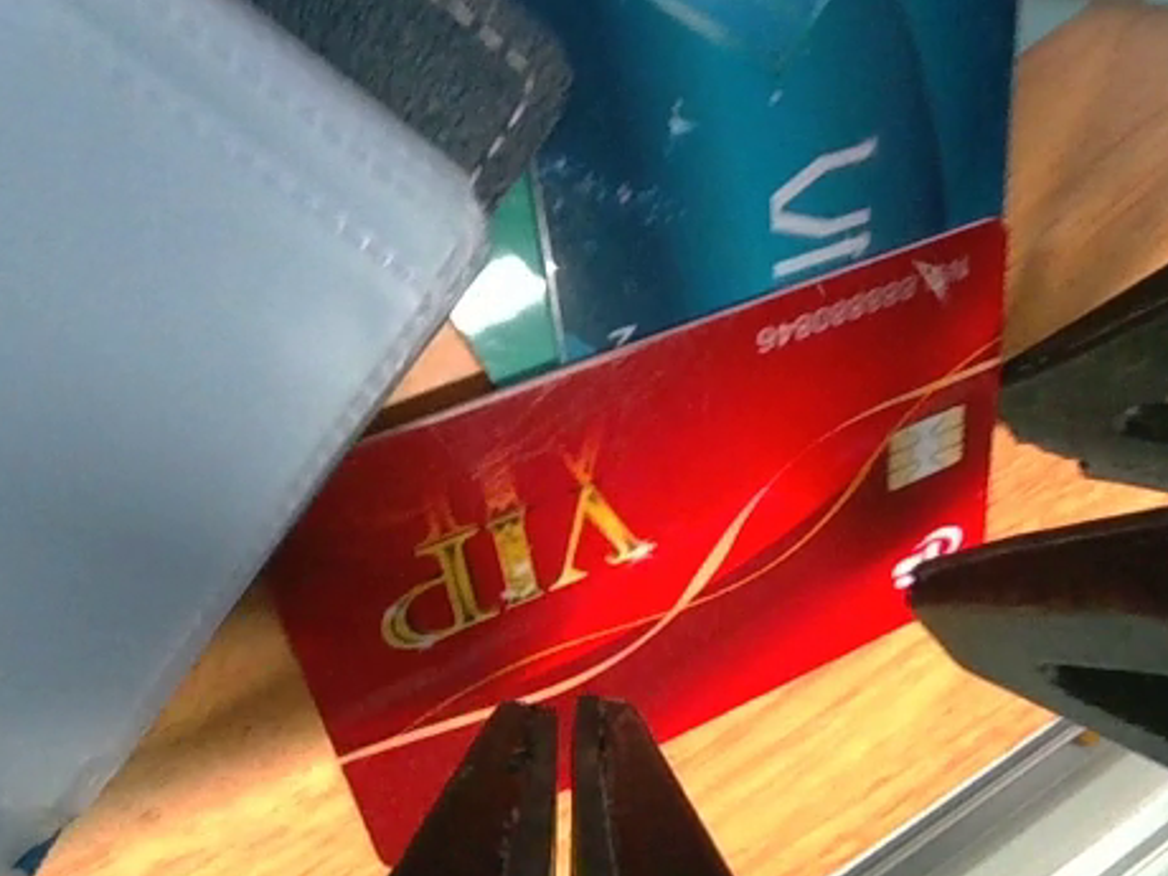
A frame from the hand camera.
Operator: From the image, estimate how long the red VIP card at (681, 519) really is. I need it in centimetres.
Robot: I'd guess 8.4 centimetres.
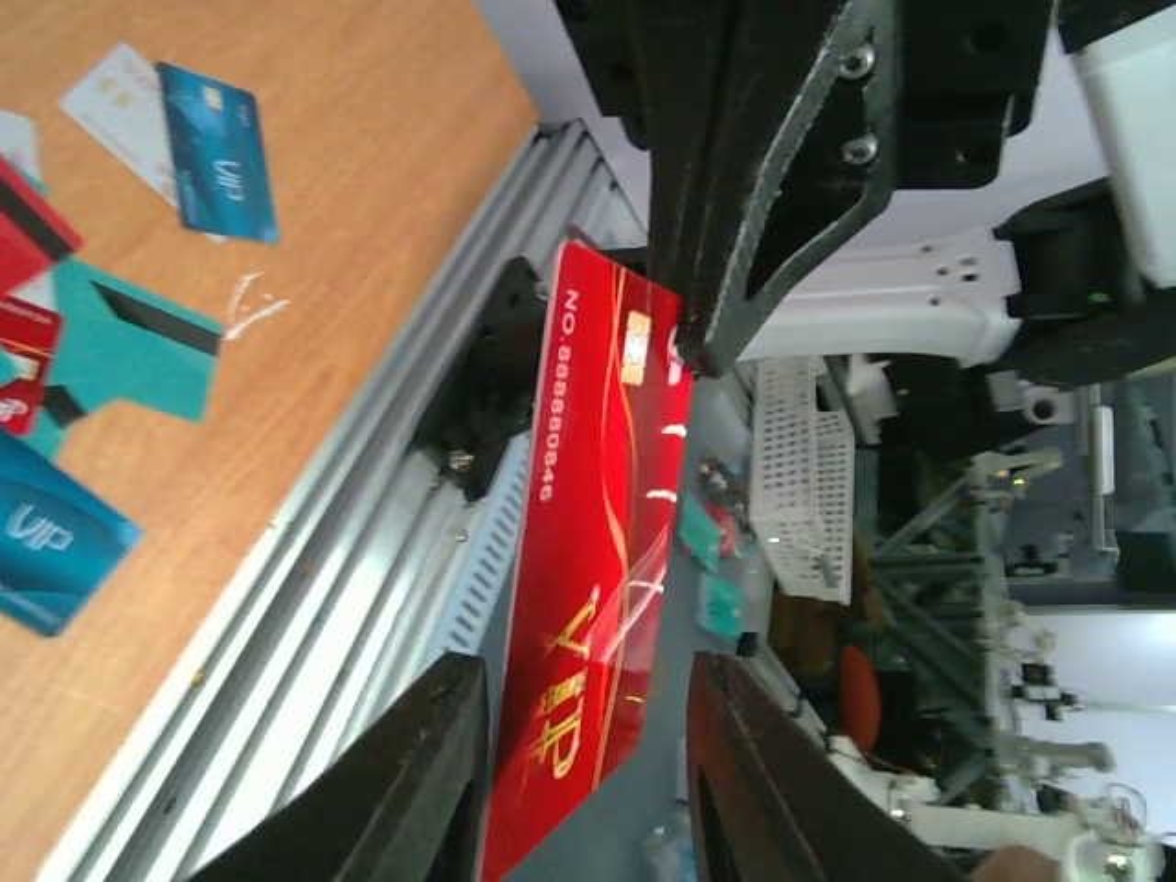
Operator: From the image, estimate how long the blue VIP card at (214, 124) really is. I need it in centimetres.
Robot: I'd guess 8.3 centimetres.
